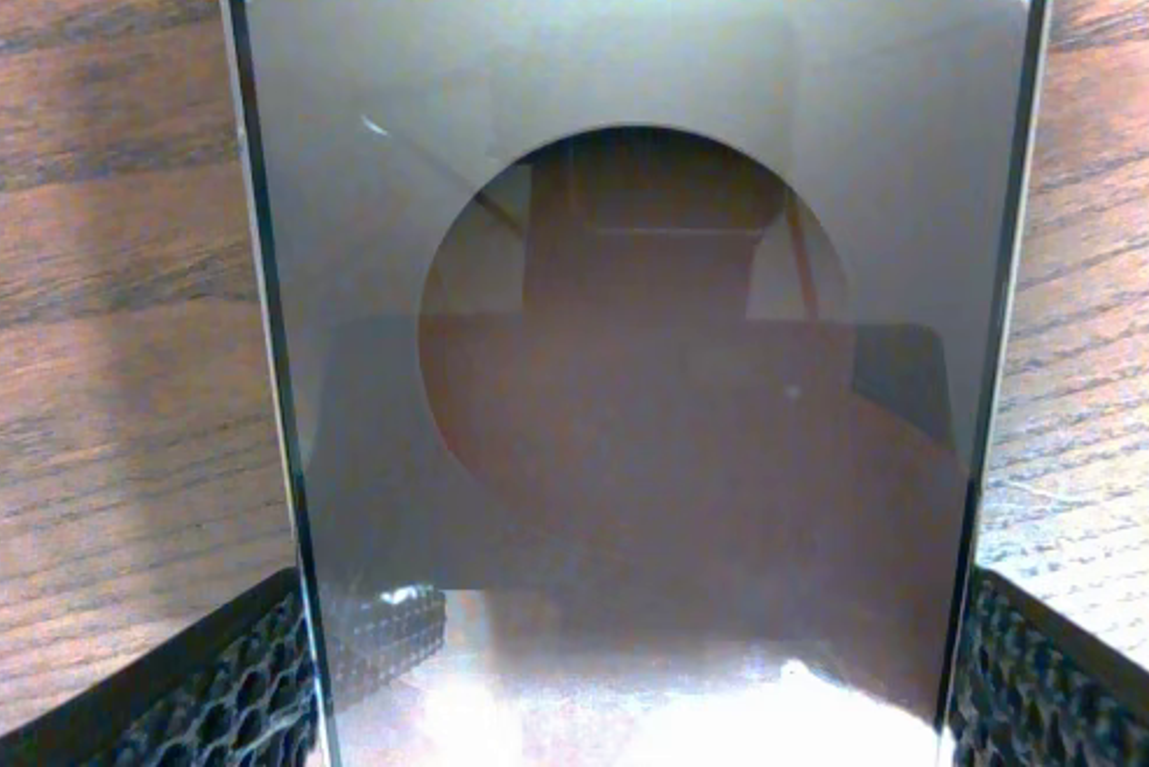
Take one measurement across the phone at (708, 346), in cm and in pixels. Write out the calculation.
True span ≈ 8.5 cm
Edges: (269, 346), (1001, 346)
Apparent span = 1001 - 269 = 732 px
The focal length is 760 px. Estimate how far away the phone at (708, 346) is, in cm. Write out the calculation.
Depth = focal length * true span / apparent span = 760 * 8.5 / 732 = 8.8 cm
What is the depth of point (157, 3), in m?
0.078
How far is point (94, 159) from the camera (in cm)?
8.2
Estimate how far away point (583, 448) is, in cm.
8.9
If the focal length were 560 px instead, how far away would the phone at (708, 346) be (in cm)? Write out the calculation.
Depth = focal length * true span / apparent span = 560 * 8.5 / 732 = 6.5 cm
